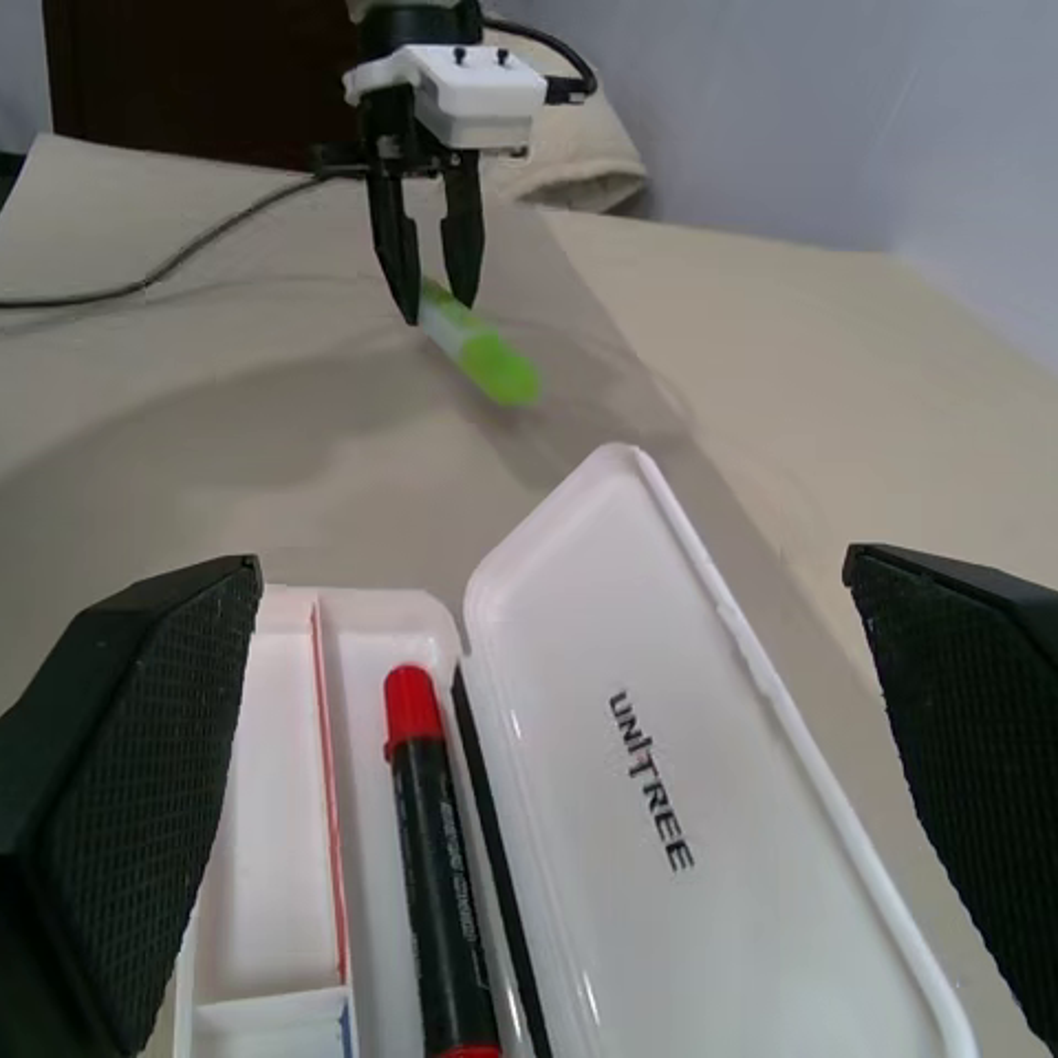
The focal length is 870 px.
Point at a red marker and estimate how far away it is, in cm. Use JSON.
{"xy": [457, 1001], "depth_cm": 20.4}
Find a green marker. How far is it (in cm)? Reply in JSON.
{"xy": [470, 342], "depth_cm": 38.4}
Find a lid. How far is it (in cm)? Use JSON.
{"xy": [710, 909], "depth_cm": 18.7}
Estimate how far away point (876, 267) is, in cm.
78.9
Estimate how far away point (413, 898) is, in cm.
22.5
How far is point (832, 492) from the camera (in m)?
0.46
